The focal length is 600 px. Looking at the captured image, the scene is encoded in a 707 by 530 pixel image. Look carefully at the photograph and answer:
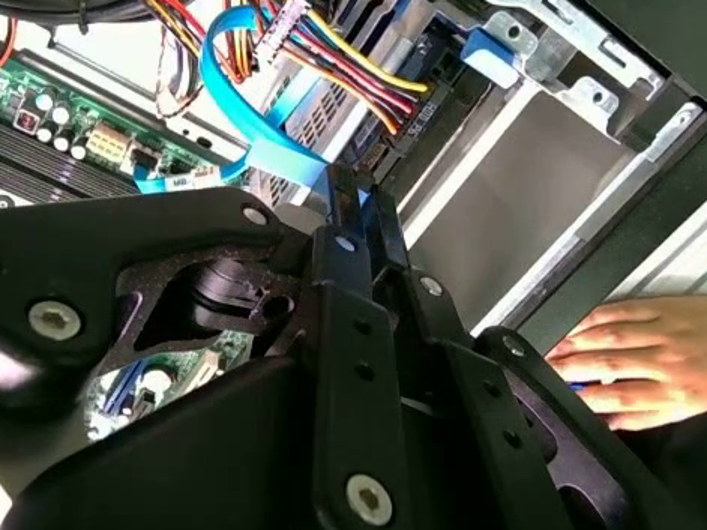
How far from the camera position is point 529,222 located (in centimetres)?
24.5

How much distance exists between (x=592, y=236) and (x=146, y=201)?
15.7 centimetres

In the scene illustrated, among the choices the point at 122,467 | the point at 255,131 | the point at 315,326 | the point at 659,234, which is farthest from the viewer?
the point at 659,234

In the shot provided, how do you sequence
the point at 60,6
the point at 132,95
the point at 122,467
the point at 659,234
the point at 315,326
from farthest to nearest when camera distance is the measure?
the point at 132,95 > the point at 60,6 > the point at 659,234 > the point at 315,326 > the point at 122,467

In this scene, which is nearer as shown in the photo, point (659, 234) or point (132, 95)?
point (659, 234)

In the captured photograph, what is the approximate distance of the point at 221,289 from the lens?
0.11 meters

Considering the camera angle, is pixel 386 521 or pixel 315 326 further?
pixel 315 326

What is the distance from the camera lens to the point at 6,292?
67mm

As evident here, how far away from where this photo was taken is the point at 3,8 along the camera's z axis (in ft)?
0.70

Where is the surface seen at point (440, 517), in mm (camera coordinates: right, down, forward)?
(11, 33, 78)

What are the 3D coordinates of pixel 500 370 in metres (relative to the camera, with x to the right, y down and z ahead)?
(0.025, 0.018, 0.103)

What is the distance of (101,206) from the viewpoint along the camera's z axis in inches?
3.52

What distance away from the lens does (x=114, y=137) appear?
0.30 meters

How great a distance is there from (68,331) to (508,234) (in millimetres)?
218

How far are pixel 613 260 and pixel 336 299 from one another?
0.460ft

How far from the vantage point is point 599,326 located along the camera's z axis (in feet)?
1.49

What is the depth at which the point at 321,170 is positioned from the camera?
0.16 metres

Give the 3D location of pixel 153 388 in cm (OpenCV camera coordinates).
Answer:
(-14.0, 8.6, 40.9)

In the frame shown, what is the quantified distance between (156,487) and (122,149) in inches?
11.03

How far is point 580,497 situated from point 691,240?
1.305ft

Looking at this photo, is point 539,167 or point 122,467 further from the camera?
point 539,167

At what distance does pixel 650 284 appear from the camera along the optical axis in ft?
1.52

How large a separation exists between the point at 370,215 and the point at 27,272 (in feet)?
0.30
